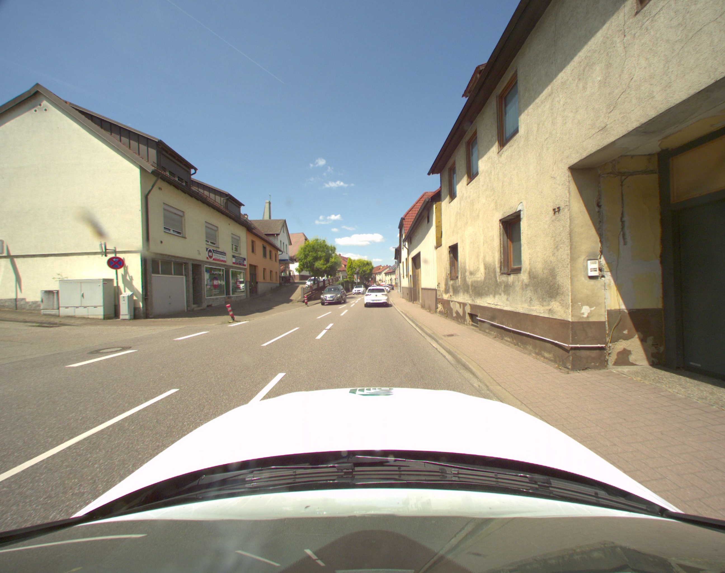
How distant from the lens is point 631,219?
4121mm

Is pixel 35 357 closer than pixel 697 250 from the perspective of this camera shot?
No

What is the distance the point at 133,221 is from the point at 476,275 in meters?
14.9

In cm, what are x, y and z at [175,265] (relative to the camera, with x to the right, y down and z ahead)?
(-1160, -116, 1636)

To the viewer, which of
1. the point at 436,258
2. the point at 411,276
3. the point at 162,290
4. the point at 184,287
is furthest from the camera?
the point at 411,276

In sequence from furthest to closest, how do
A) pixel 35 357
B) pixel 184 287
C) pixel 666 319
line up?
pixel 184 287
pixel 35 357
pixel 666 319

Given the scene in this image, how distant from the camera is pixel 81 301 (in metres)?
12.0

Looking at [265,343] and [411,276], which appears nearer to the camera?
[265,343]

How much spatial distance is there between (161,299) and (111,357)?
29.9 feet

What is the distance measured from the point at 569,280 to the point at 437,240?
8.41 meters

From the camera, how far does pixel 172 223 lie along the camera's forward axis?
15061mm

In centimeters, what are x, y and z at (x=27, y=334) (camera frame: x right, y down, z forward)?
(-1139, 163, 910)

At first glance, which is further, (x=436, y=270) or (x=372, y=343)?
(x=436, y=270)

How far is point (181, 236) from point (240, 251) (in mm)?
8208

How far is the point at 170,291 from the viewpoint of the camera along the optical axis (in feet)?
49.0

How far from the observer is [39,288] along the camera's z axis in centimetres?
1280

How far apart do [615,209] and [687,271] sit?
123cm

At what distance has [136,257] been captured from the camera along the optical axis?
41.3 feet

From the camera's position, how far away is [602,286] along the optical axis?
13.6 feet

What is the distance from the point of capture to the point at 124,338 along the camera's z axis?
907cm

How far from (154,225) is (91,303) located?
4.31 m

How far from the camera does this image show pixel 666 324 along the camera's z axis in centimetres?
397

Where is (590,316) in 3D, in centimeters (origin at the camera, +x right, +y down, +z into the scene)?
(337, 47, 410)
